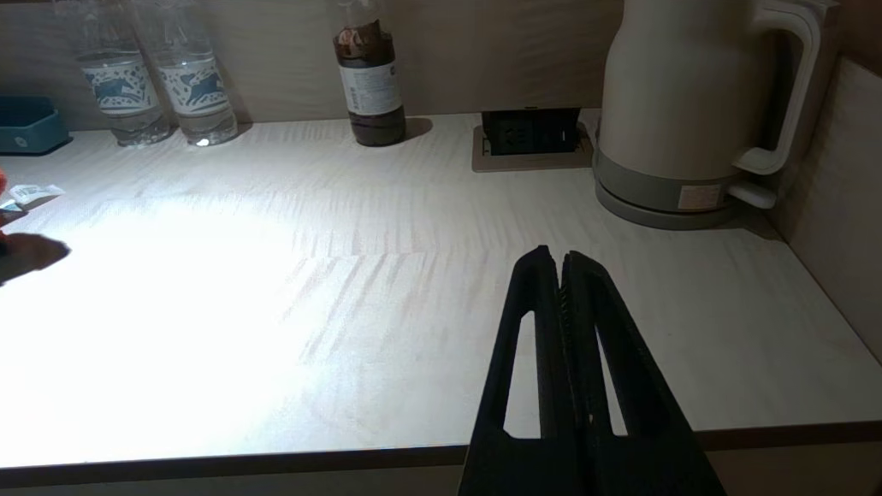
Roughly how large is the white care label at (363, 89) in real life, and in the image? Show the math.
Actual size ≈ 5.9 cm
Opposite edges: (345, 93), (397, 83)
Size in pixels = √((397 − 345)² + (93 − 83)²) = 53 px
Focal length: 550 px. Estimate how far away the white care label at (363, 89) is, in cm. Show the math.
Distance = focal length × actual size / size in pixels = 550 × 5.9 / 53 = 61.2 cm
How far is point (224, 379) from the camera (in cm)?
36.5
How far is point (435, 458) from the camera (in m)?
0.32
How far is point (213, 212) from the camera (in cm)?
54.2
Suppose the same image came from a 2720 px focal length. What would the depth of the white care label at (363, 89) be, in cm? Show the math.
Distance = focal length × actual size / size in pixels = 2720 × 5.9 / 53 = 302.8 cm
